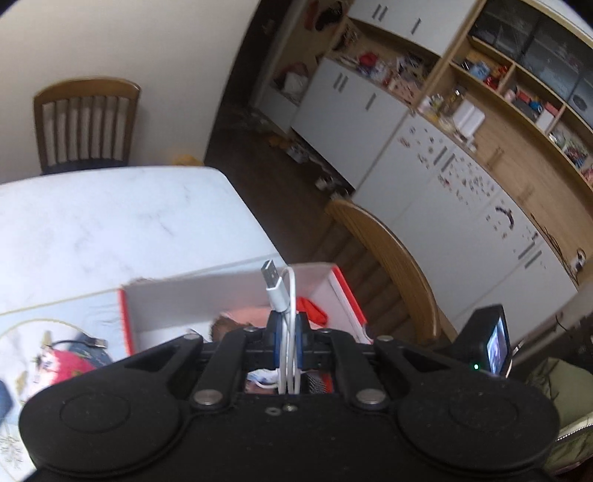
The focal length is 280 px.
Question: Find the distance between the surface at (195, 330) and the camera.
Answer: Depth: 34.8cm.

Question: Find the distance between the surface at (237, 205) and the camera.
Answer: Depth: 55.9cm.

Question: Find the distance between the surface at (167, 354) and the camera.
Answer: Depth: 8.2cm.

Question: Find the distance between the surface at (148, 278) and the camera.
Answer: Depth: 37.3cm.

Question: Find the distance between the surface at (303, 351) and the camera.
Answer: Depth: 10.0cm.

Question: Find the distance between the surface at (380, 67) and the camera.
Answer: Depth: 196.8cm.

